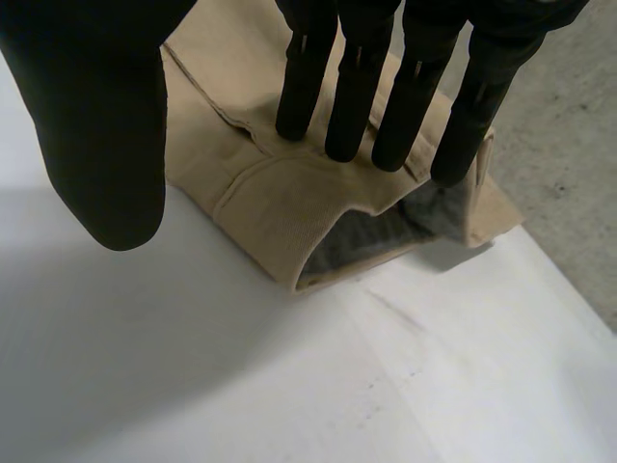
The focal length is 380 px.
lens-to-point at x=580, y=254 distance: 0.56 meters
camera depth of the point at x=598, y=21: 0.53 meters
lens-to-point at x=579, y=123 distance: 0.55 meters
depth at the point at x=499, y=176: 0.62 meters
